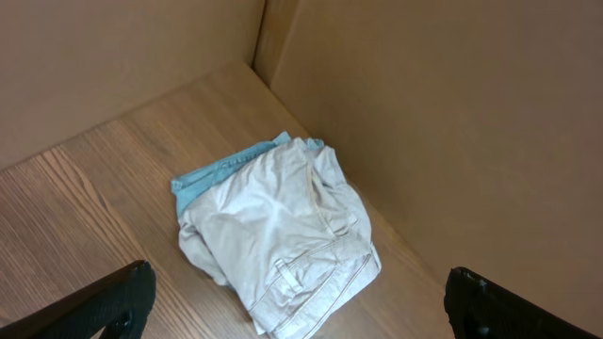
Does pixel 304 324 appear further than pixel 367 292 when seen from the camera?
No

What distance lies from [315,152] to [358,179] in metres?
0.15

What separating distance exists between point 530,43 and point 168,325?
557mm

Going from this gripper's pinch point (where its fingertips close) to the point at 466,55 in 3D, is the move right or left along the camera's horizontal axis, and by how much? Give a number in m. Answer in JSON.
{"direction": "right", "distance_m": 0.184}

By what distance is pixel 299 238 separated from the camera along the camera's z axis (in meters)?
0.47

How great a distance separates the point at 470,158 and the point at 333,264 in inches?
9.67

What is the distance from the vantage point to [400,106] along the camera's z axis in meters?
0.44

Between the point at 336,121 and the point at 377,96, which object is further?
the point at 336,121

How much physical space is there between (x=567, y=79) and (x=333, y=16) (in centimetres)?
29.4

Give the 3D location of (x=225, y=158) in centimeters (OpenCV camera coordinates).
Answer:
(-14.1, -2.2, 55.7)

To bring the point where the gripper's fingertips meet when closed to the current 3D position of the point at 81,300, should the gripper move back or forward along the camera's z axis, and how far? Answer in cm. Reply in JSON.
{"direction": "back", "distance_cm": 2.9}

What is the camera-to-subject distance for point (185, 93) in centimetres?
58.0

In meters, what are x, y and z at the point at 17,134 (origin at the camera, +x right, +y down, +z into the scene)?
(-0.382, -0.049, 0.405)

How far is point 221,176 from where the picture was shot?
52.9 cm

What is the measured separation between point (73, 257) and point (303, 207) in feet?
1.09

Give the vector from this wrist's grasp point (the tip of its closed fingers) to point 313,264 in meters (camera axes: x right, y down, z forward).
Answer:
(0.016, 0.104, 0.354)

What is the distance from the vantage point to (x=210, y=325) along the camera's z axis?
17.90 inches

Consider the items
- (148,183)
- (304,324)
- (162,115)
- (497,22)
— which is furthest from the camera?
(162,115)

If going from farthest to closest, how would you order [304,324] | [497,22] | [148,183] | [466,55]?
1. [148,183]
2. [304,324]
3. [466,55]
4. [497,22]

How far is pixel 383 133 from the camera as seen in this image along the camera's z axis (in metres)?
0.50

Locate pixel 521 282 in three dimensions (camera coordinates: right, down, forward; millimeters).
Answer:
(341, 175, 472)

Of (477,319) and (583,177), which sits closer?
(477,319)

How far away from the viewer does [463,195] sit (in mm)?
455

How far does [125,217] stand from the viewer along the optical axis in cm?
46.6

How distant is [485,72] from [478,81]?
1.4 cm

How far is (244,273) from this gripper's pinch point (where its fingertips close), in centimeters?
35.4

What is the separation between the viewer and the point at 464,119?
15.14 inches
